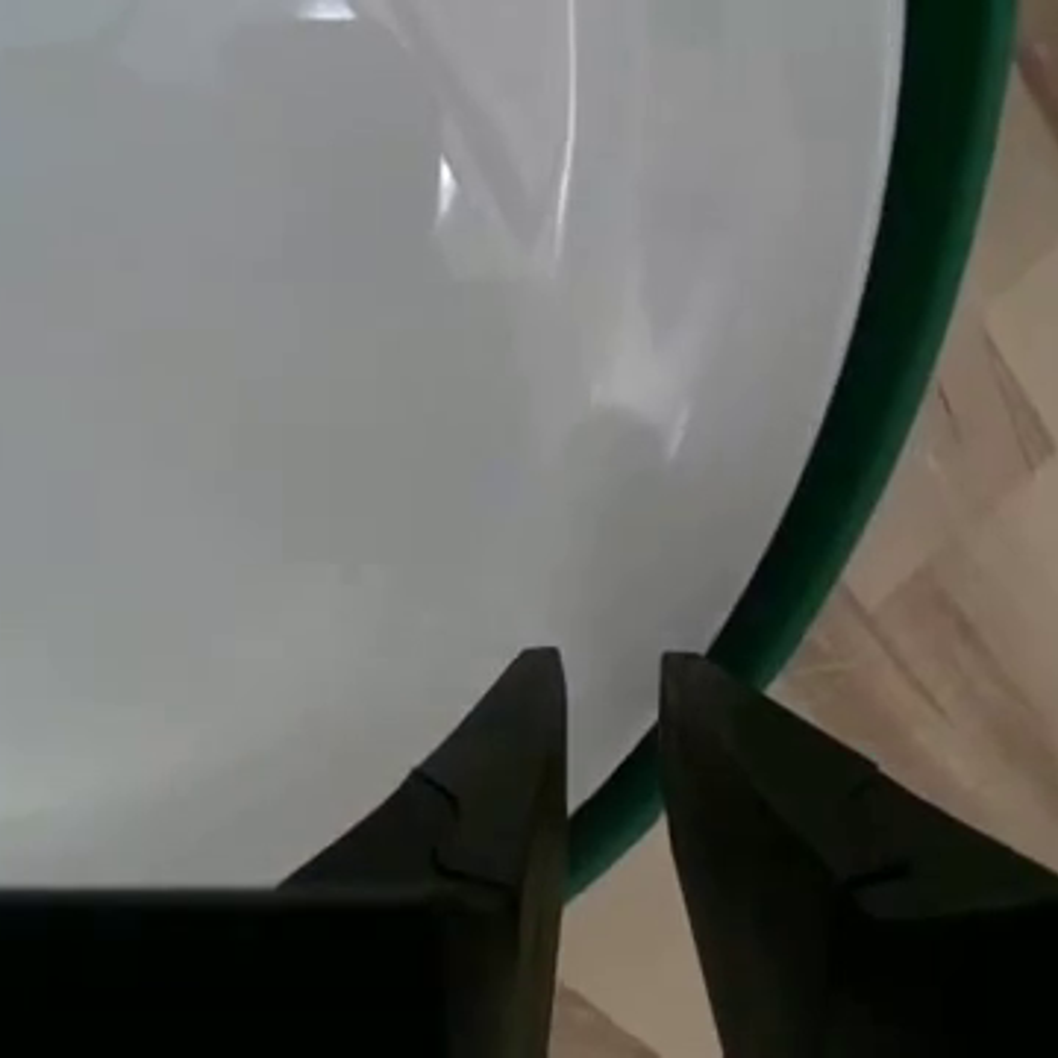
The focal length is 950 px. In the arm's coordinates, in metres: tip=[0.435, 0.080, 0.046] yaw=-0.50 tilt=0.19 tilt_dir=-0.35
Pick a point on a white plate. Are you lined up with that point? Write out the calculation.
White plate: at (207, 357)
Where the gripper would land: (548, 566)
Error right in the picture: about -0.047 m
Error up in the picture: about 0.035 m
Picture right, in the arm's axes = (cos(yaw), sin(yaw)) = (cos(-0.50), sin(-0.50)) = (0.878, -0.479)
Picture up, in the arm's axes = (-sin(yaw), cos(yaw)) = (0.479, 0.878)
Move = error right * picture right + error up * picture up = -0.047 * (0.878, -0.479) + 0.035 * (0.479, 0.878) = (-0.025, 0.053) m
Target = tip + move = (0.435, 0.080) + (-0.025, 0.053) = (0.410, 0.133) m
Length of the move = sqrt((-0.025)^2 + 0.053^2) = 0.059 m
Lined up (within 0.02 m)? 0.059 >= 0.02, so no
